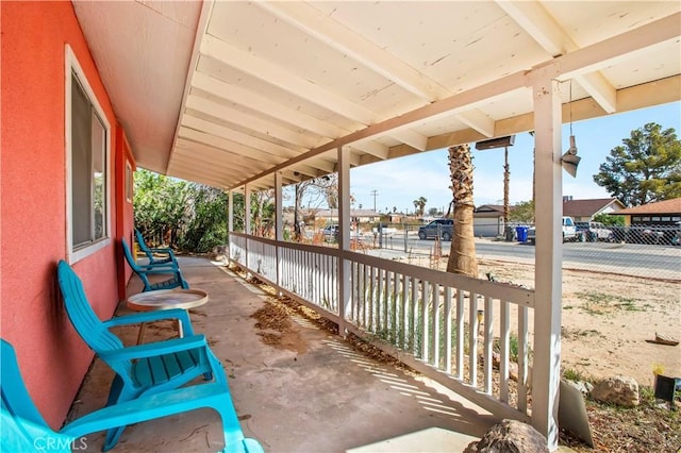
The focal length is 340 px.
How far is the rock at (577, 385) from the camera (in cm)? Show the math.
Opposite edges: (562, 378), (590, 394)
Actual size ≈ 27.9 cm
Apparent size = √((590 − 562)² + (394 − 378)²) = 32 px
Distance from the camera = focal length × actual size ÷ apparent size = 340 × 27.9 ÷ 32 = 296.4 cm
